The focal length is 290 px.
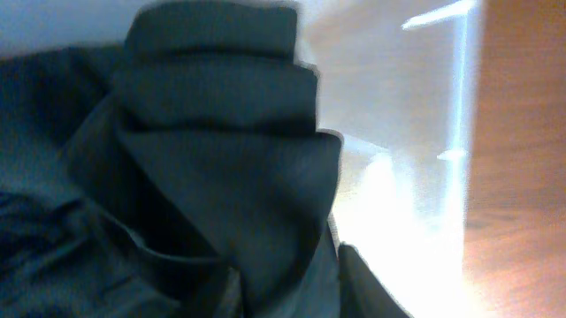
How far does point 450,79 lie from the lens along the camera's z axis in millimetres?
275

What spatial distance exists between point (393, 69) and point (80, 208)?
0.269 meters

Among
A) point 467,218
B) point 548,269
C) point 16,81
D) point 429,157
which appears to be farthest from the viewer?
point 548,269

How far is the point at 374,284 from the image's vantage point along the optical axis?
0.068m

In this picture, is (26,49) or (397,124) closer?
(26,49)

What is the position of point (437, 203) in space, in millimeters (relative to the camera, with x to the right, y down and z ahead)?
(165, 48, 300)

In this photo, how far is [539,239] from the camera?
0.358 metres

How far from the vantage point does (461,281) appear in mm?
334

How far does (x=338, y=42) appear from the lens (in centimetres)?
23.8

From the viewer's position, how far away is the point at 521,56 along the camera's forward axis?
29.2cm

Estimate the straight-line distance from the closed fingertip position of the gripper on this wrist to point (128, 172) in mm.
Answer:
113

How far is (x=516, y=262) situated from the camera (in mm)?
355

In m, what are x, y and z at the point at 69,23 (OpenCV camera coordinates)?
(-0.137, -0.087, 0.184)

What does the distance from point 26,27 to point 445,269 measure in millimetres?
430

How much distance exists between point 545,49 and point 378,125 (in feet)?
0.682

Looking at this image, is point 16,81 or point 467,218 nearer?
point 16,81

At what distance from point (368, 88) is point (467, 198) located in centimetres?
17.4

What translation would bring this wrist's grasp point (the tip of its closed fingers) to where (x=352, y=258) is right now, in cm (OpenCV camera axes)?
(2.1, -0.6, -1.3)

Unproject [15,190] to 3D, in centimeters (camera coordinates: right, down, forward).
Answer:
(-16.6, 2.0, 17.8)

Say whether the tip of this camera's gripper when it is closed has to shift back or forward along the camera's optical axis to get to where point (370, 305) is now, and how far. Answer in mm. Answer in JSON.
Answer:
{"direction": "back", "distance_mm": 34}

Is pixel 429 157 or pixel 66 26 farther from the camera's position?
pixel 429 157

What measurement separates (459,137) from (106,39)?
1.053 ft

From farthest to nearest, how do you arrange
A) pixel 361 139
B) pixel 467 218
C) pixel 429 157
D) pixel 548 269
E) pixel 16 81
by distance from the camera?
1. pixel 548 269
2. pixel 467 218
3. pixel 429 157
4. pixel 361 139
5. pixel 16 81

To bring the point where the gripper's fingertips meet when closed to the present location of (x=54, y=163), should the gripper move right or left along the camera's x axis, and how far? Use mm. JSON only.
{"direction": "left", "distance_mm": 144}

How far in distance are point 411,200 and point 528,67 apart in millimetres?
187

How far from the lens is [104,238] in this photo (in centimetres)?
19.2

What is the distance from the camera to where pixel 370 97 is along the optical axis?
10.08 inches
